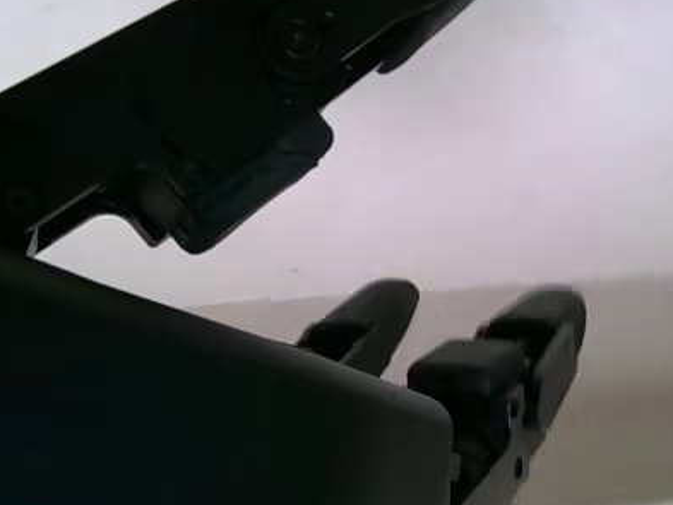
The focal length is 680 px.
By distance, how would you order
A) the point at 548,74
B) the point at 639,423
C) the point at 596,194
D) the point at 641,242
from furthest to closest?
the point at 639,423, the point at 641,242, the point at 596,194, the point at 548,74

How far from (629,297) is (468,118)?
522 millimetres

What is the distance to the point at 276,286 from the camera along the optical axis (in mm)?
727

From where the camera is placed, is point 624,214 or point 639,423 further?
point 639,423

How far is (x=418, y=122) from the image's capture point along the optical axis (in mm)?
450

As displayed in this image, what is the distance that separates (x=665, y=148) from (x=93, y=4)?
16.48 inches

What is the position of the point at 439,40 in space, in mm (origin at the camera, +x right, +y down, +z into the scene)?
(58, -120, 373)

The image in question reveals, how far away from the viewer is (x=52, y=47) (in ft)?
1.176

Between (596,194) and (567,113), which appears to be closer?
(567,113)

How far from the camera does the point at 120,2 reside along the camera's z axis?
0.332m

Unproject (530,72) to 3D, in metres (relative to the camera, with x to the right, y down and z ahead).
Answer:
(0.120, -0.112, 0.407)

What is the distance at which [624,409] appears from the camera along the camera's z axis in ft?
2.903

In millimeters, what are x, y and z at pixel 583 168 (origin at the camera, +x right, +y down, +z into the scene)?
(200, -68, 530)

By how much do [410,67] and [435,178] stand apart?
0.484 ft

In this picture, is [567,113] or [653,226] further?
[653,226]

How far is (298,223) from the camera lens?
0.584 metres

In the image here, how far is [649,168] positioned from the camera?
540 millimetres

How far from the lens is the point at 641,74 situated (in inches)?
16.36

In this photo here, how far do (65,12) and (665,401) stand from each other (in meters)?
0.853

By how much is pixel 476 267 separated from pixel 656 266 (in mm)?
233

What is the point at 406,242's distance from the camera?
2.117 ft

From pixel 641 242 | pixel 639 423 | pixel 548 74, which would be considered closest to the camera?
pixel 548 74

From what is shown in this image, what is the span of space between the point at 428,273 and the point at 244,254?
0.209 metres
